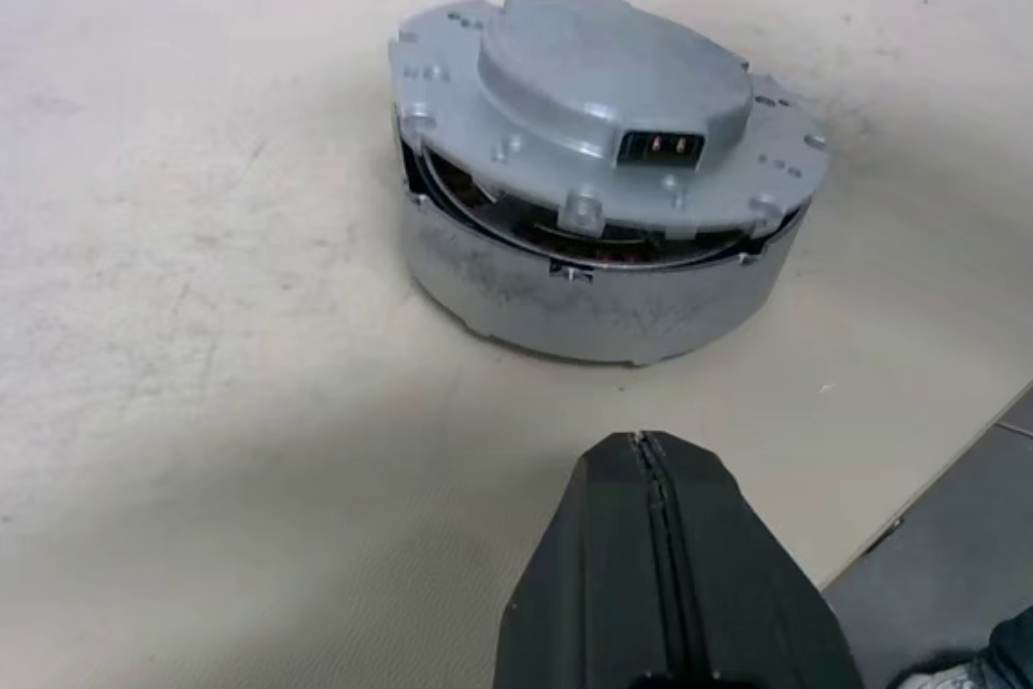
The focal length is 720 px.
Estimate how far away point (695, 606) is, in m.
0.063
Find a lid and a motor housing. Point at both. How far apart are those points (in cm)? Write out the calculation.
Lid: pixel (608, 86), depth ≈ 13.1 cm
Motor housing: pixel (579, 304), depth ≈ 13.9 cm
Difference in the image plane ≈ 4.0 cm
Depth difference = 13.9 − 13.1 = 0.8 cm
Distance = √(difference in the image plane² + depth difference²) = √(4.0² + 0.8²) = 4.1 cm
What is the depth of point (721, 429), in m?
0.151
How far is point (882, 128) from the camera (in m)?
0.237
